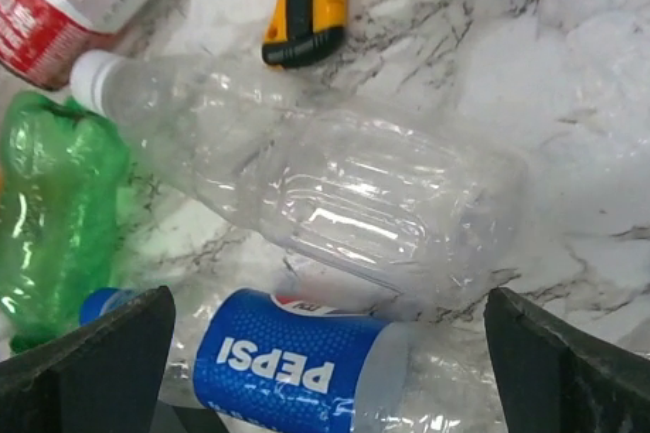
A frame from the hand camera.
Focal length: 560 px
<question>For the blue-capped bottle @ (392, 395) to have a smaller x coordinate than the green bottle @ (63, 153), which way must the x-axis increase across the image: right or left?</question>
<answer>left</answer>
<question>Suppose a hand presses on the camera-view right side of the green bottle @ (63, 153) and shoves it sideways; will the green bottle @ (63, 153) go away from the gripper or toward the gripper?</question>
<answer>away from the gripper</answer>
